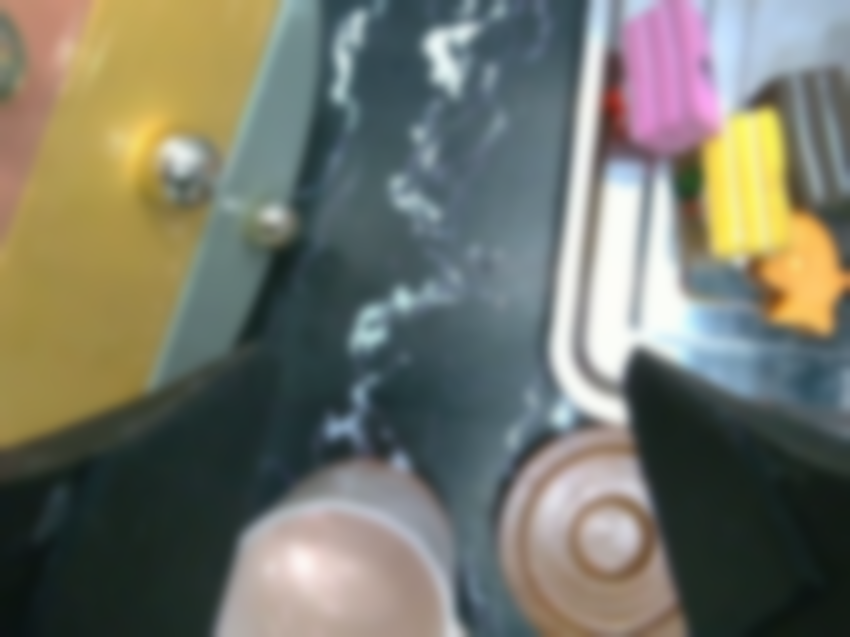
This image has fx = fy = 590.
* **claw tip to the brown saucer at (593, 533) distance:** 7.0 in
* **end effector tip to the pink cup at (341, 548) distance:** 7.0 in
